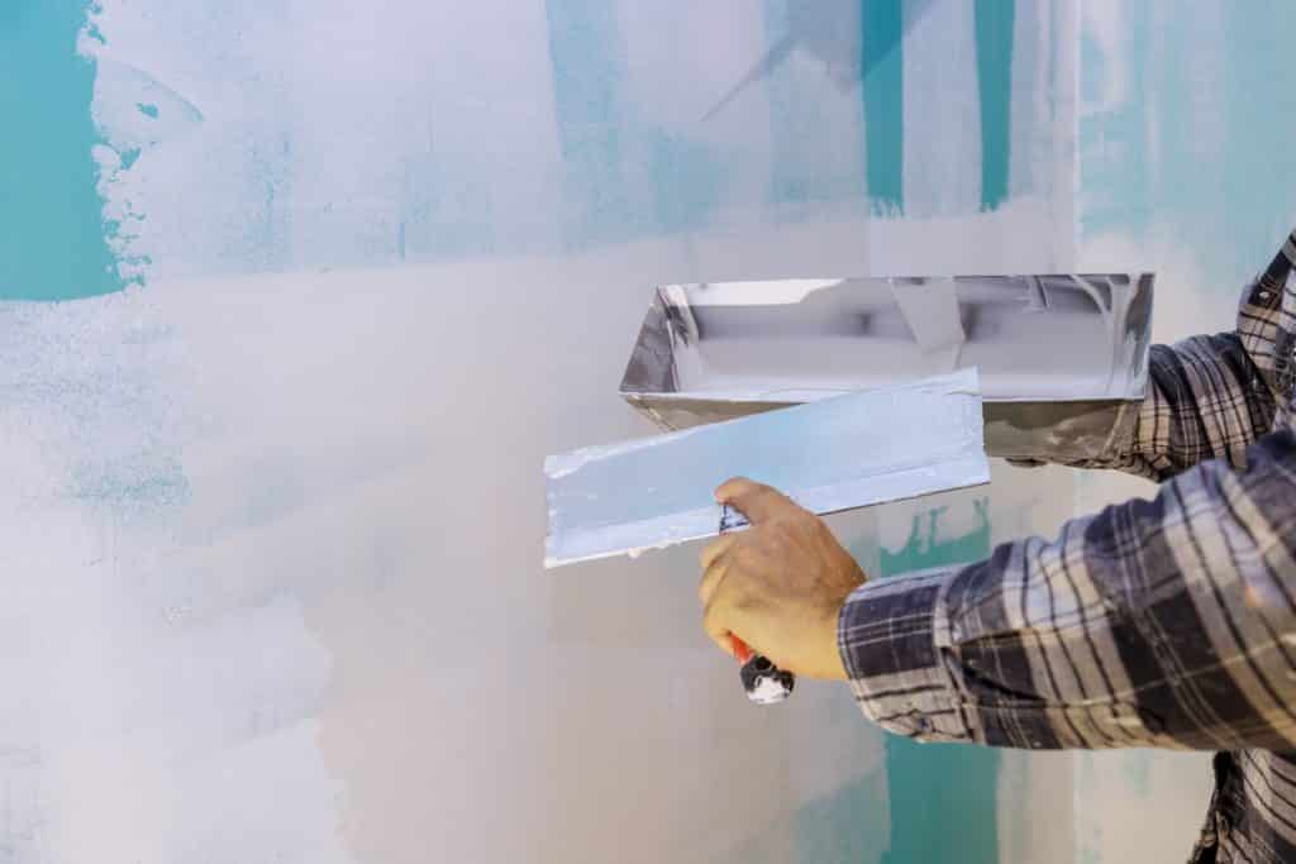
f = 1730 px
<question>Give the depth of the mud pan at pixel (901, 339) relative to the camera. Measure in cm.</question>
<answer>128.6 centimetres</answer>
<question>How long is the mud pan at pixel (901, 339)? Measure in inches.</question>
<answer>14.8 inches</answer>
